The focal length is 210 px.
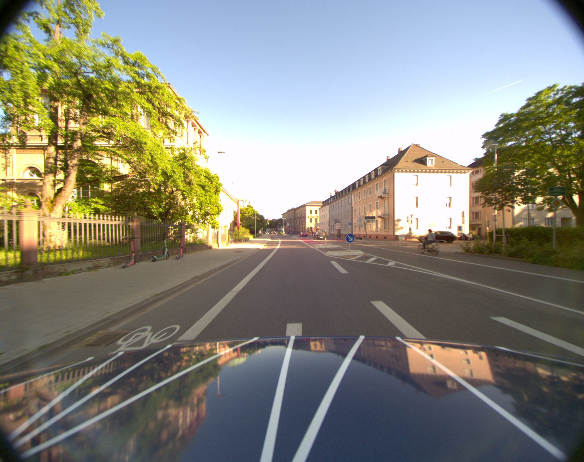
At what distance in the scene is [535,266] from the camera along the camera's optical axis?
31.2 ft

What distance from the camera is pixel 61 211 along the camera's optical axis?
9.71 m

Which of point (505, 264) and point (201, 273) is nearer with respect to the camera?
point (201, 273)

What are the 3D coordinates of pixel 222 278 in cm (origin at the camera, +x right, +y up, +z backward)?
(-266, -171, -772)

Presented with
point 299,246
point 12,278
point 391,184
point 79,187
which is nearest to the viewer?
point 12,278

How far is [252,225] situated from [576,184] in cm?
4958

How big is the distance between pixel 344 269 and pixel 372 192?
35133 millimetres

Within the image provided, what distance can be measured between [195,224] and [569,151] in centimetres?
3047

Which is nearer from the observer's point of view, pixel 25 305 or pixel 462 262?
pixel 25 305

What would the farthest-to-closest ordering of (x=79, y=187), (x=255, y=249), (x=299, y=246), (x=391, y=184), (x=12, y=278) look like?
(x=391, y=184) → (x=299, y=246) → (x=255, y=249) → (x=79, y=187) → (x=12, y=278)

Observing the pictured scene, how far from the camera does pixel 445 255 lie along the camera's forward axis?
39.5 ft

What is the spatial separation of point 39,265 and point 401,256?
15.9 meters

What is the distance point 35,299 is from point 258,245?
1874 centimetres

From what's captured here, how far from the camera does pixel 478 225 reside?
37.2 m

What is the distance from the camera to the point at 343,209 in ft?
190

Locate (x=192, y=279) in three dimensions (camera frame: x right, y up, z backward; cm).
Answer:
(-348, -161, -712)

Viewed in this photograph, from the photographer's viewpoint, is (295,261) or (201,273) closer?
(201,273)

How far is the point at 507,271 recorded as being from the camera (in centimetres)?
830

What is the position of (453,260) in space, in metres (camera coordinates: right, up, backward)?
(8.77, -1.49, -11.22)

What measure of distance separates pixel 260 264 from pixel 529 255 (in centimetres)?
1357

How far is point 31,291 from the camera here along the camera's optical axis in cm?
540

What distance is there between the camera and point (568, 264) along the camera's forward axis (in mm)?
8479

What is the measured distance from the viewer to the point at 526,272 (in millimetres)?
8010
